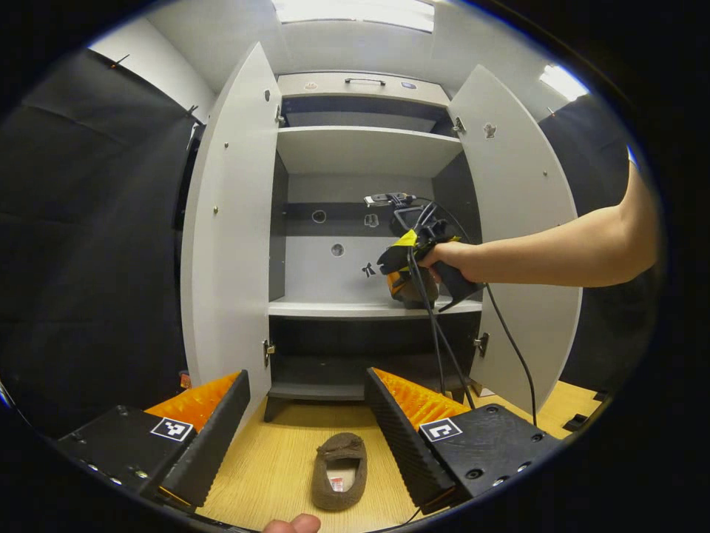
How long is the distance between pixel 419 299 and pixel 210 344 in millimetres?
366

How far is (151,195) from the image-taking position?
68.5 centimetres

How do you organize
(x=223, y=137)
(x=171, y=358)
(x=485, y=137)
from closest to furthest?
(x=223, y=137) → (x=485, y=137) → (x=171, y=358)

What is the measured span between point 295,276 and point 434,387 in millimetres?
551

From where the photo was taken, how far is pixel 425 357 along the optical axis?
641mm

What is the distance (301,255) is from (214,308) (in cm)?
53.3

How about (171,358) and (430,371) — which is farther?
(171,358)

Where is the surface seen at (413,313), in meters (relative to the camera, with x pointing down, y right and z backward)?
(0.104, 0.118, -0.454)

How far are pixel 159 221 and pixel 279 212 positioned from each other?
24.83 inches

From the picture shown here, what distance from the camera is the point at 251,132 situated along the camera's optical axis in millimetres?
320

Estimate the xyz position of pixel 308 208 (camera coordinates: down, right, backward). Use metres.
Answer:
(-0.219, -0.151, -0.751)

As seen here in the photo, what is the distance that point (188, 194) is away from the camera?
0.612 feet

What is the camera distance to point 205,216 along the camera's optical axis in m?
0.207

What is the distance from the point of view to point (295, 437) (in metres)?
0.370

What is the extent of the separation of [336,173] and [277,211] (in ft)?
0.974

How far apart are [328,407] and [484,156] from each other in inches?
31.47

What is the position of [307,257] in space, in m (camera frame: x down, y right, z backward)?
(-0.031, -0.153, -0.750)

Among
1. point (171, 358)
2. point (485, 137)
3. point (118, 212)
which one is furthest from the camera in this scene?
point (171, 358)

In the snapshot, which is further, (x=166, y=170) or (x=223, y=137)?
(x=166, y=170)

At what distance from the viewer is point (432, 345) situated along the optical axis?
73.9 cm

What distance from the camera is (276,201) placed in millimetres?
587

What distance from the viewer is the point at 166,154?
743mm

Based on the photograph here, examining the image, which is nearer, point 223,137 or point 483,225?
point 223,137
